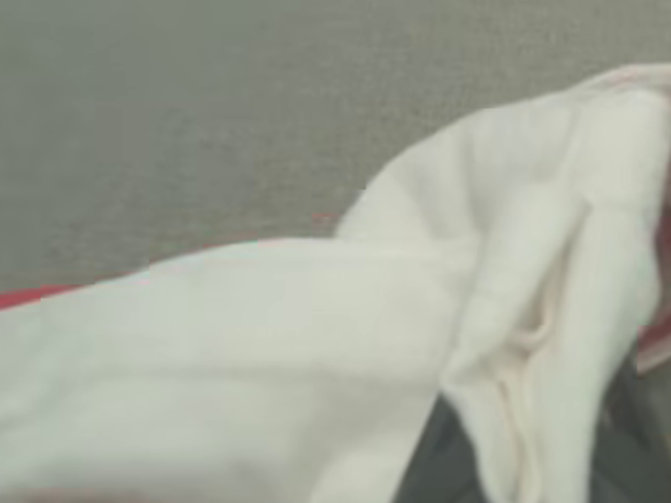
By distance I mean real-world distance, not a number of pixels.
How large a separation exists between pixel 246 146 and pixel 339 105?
0.097 feet

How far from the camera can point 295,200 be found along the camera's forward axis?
22.5 cm

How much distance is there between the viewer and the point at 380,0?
11.85 inches

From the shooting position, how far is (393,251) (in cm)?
11.6

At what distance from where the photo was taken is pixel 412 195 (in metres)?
0.119

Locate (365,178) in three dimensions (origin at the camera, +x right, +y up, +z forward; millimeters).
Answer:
(7, 20, 224)

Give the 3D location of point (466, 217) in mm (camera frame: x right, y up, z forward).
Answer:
(18, 5, 114)

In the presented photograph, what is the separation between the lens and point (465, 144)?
115 millimetres

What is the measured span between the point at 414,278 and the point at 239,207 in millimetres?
121

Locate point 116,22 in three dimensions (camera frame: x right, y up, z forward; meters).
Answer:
(-0.080, 0.086, 0.333)

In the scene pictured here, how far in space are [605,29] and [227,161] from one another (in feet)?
0.400

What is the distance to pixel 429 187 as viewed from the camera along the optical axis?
11.7cm

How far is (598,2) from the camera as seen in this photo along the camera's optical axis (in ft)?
0.867

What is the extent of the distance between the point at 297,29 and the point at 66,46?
3.36 inches

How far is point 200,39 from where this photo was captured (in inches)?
12.09

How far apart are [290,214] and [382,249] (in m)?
0.106

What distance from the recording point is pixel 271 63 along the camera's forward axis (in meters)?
0.282
